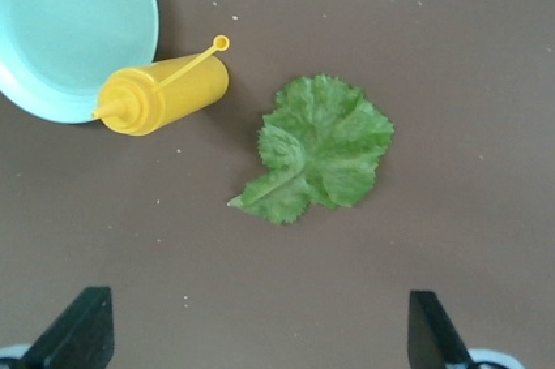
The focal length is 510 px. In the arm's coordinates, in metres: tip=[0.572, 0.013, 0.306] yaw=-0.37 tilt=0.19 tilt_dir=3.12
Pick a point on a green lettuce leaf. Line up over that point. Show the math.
Green lettuce leaf: at (323, 141)
Going straight down, the gripper lands at: (343, 125)
Error right in the image ≈ -0.019 m
Error up in the image ≈ -0.016 m
Image right, in the arm's axes = (cos(yaw), sin(yaw)) = (cos(-0.37), sin(-0.37)) = (0.932, -0.362)
Image up, in the arm's axes = (-sin(yaw), cos(yaw)) = (0.362, 0.932)
Move = error right × image right + error up × image up = -0.019 × (0.932, -0.362) + (-0.016) × (0.362, 0.932) = (-0.024, -0.008) m
Target = tip + move = (0.572, 0.013) + (-0.024, -0.008) = (0.548, 0.005) m
Distance to move = √((-0.024)² + (-0.008)²) = 0.025 m
Lined up before moving (within 0.02 m)? 0.025 ≥ 0.02, so no
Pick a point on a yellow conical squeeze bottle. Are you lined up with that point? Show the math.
Yellow conical squeeze bottle: at (142, 97)
Going straight down, the gripper lands at: (343, 125)
Error right in the image ≈ -0.120 m
Error up in the image ≈ 0.043 m
Image right, in the arm's axes = (cos(yaw), sin(yaw)) = (cos(-0.37), sin(-0.37)) = (0.932, -0.362)
Image up, in the arm's axes = (-sin(yaw), cos(yaw)) = (0.362, 0.932)
Move = error right × image right + error up × image up = -0.120 × (0.932, -0.362) + 0.043 × (0.362, 0.932) = (-0.096, 0.084) m
Target = tip + move = (0.572, 0.013) + (-0.096, 0.084) = (0.476, 0.097) m
Distance to move = √((-0.096)² + 0.084²) = 0.128 m
Lined up (within 0.02 m)? 0.128 ≥ 0.02, so no
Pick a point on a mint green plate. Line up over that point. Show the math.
Mint green plate: at (62, 8)
Going straight down, the gripper lands at: (343, 125)
Error right in the image ≈ -0.273 m
Error up in the image ≈ 0.106 m
Image right, in the arm's axes = (cos(yaw), sin(yaw)) = (cos(-0.37), sin(-0.37)) = (0.932, -0.362)
Image up, in the arm's axes = (-sin(yaw), cos(yaw)) = (0.362, 0.932)
Move = error right × image right + error up × image up = -0.273 × (0.932, -0.362) + 0.106 × (0.362, 0.932) = (-0.216, 0.198) m
Target = tip + move = (0.572, 0.013) + (-0.216, 0.198) = (0.356, 0.211) m
Distance to move = √((-0.216)² + 0.198²) = 0.293 m
Lined up before moving (within 0.02 m)? 0.293 ≥ 0.02, so no
